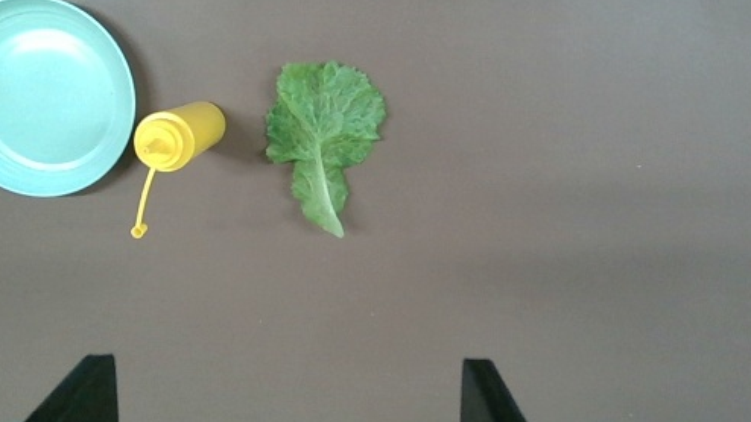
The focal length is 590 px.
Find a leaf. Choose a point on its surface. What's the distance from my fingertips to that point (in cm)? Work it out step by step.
Where the fingertips would meet: at (294, 372), depth ≈ 16.4 cm
Leaf: at (327, 111), depth ≈ 57.5 cm
Ahead = object depth − fingertip depth = 57.5 − 16.4 = 41.1 cm
Right of the fingertips ≈ 0.5 cm
Down from the fingertips ≈ -10.6 cm
Total distance = √(ahead² + right² + down²) = √(41.1² + 0.5² + (-10.6)²) = 42.4 cm
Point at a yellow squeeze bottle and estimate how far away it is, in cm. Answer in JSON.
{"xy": [172, 137], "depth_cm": 44.8}
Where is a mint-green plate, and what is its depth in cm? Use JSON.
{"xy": [34, 84], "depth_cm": 58.9}
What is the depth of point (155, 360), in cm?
65.0
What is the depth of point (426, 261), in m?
0.621
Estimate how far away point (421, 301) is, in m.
0.629
